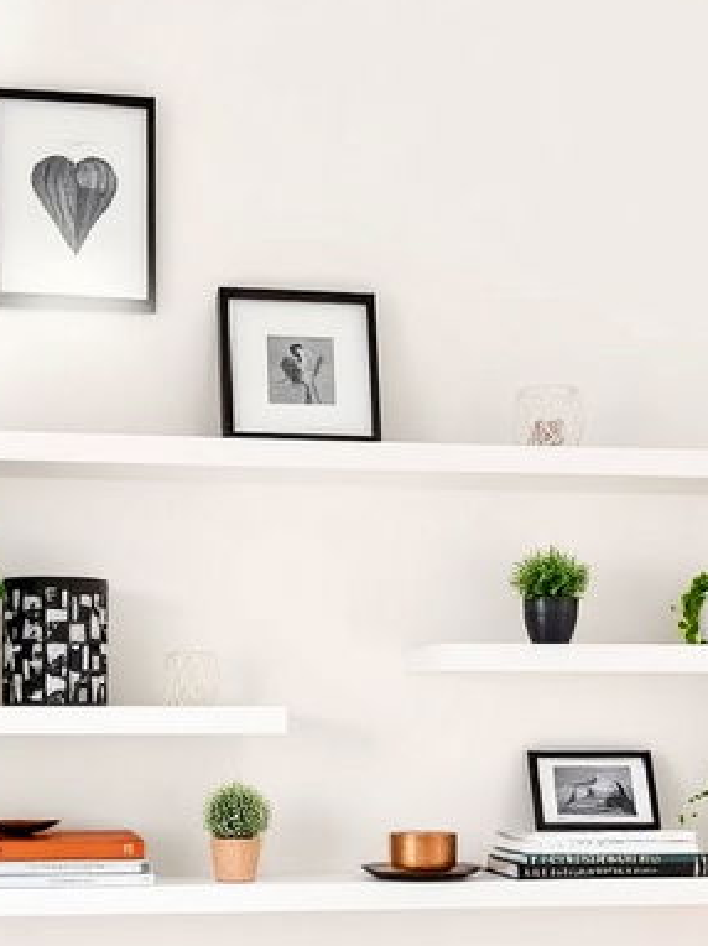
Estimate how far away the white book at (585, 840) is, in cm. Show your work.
Endpoints: (494, 843), (700, 840)
True span ≈ 32.1 cm
Span in pixels = sqrt((700 - 494)^2 + (843 - 840)^2) = 206 px
Focal length ≈ 1940 px
Depth = focal length * true span / span in pixels = 1940 * 32.1 / 206 = 302.3 cm
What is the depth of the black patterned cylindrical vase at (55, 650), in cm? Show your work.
Endpoints: (55, 576), (55, 707)
True span ≈ 19.4 cm
Span in pixels = 707 - 576 = 131 px
Depth = focal length * true span / span in pixels = 1940 * 19.4 / 131 = 287.3 cm
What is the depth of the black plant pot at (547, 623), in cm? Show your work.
Endpoints: (522, 616), (578, 616)
True span ≈ 8.7 cm
Span in pixels = 578 - 522 = 56 px
Depth = focal length * true span / span in pixels = 1940 * 8.7 / 56 = 301.4 cm
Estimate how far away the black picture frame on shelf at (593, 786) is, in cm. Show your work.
Endpoints: (529, 788), (657, 788)
True span ≈ 20.8 cm
Span in pixels = 657 - 529 = 128 px
Depth = focal length * true span / span in pixels = 1940 * 20.8 / 128 = 315.2 cm
